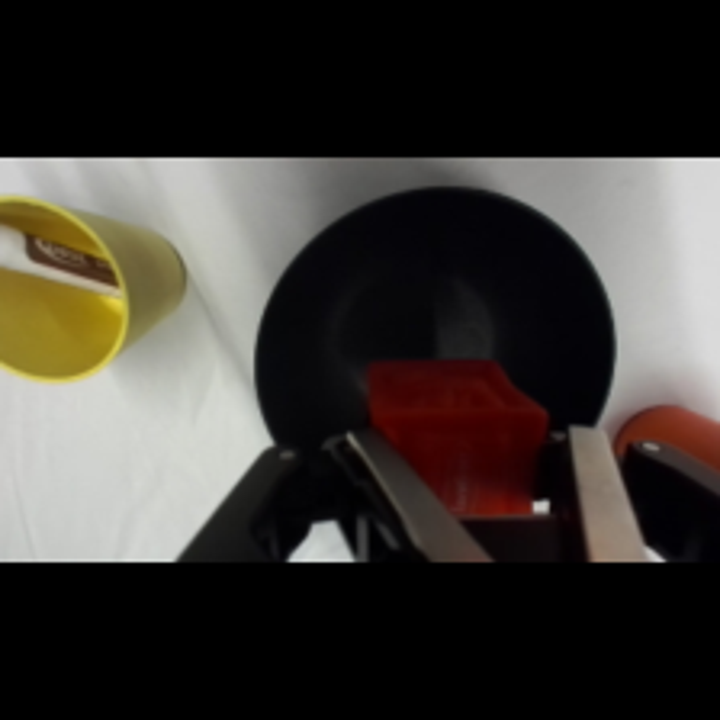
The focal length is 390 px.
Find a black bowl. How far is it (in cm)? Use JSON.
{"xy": [454, 274], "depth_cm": 23.6}
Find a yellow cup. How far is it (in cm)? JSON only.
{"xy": [49, 332], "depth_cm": 20.7}
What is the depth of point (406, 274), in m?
0.237
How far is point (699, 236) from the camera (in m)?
0.229
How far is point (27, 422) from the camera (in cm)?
27.4
